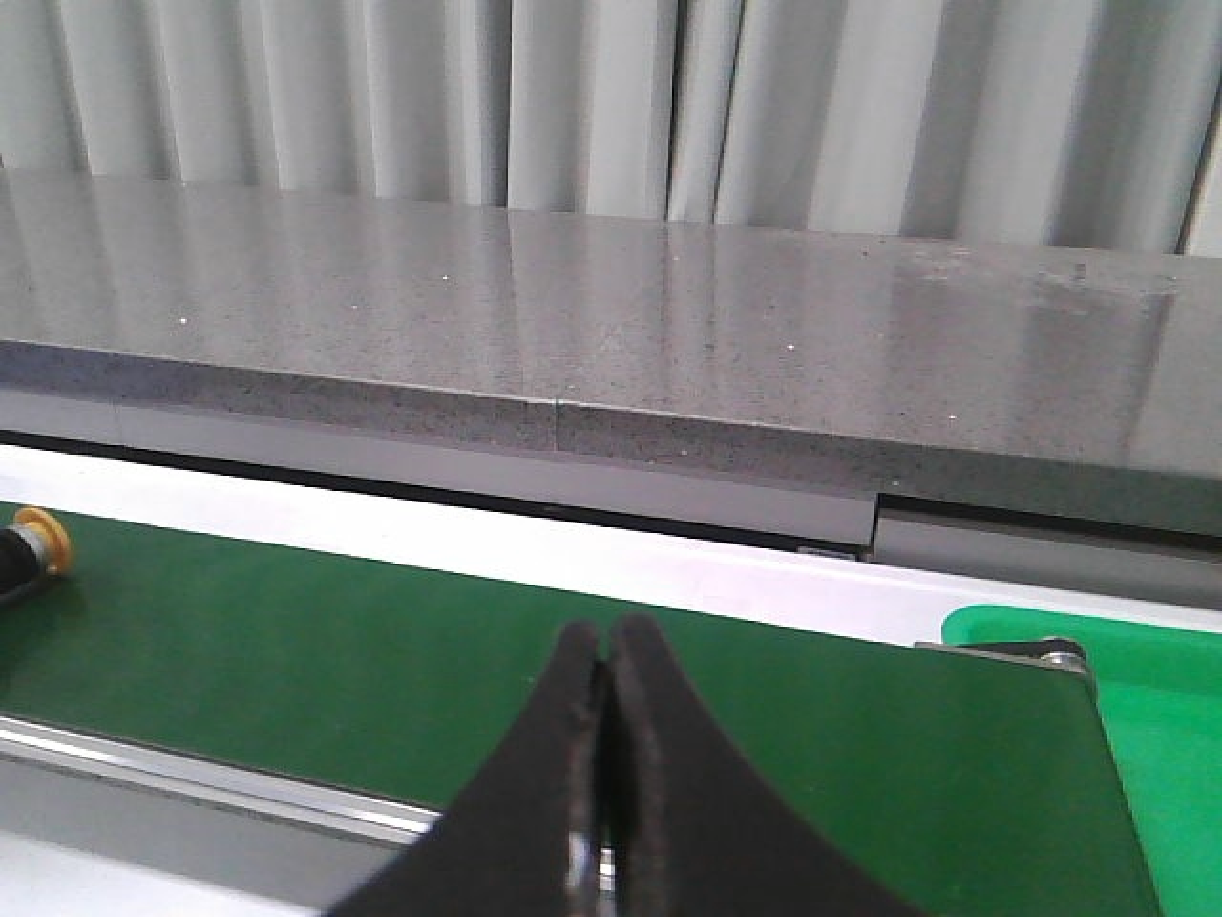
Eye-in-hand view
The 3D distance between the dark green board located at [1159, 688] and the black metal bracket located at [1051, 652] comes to 0.130m.
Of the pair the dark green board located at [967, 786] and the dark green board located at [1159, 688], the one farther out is the dark green board located at [1159, 688].
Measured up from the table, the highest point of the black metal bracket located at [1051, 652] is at 0.073m.
